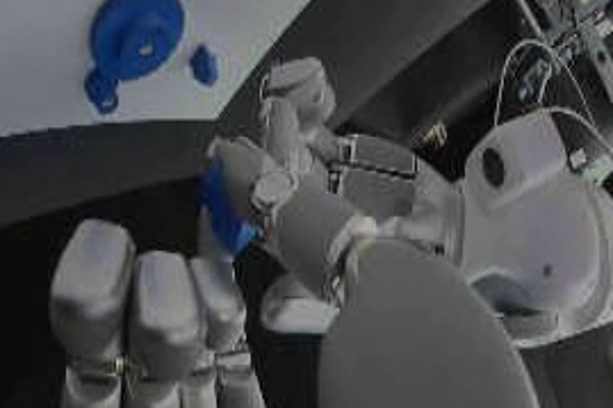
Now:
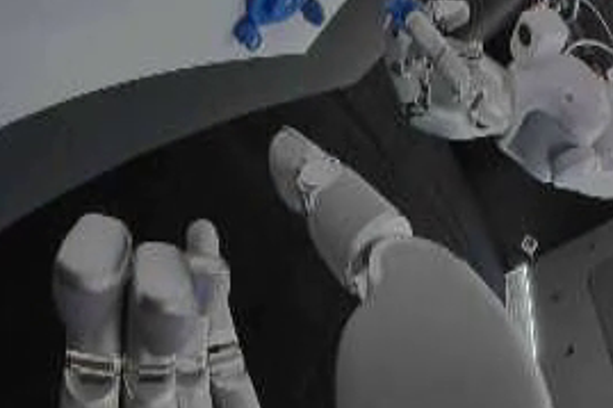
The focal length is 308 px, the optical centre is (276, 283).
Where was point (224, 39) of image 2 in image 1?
[76, 99]
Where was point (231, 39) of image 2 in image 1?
[83, 98]
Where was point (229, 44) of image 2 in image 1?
[87, 104]
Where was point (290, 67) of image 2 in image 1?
[202, 134]
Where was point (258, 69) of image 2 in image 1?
[154, 135]
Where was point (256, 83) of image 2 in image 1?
[156, 150]
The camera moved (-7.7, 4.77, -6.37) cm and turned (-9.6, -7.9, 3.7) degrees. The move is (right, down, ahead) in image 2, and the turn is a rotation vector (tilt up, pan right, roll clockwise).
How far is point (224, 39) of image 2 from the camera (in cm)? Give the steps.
In image 1: (76, 99)
Lens distortion: too large to triangulate
Estimated depth ≈ 23.6 cm
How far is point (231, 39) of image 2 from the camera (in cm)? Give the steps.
In image 1: (83, 98)
Lens distortion: too large to triangulate
Estimated depth ≈ 24.3 cm
